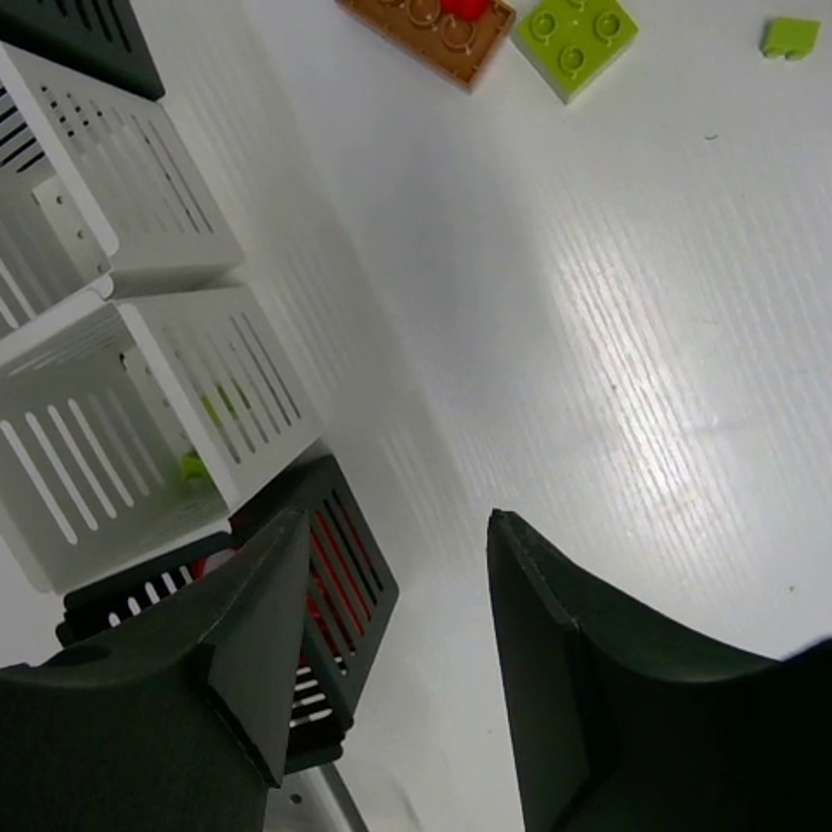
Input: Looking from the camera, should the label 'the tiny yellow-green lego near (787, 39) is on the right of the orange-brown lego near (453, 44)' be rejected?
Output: no
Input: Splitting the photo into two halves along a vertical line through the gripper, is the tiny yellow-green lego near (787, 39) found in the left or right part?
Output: right
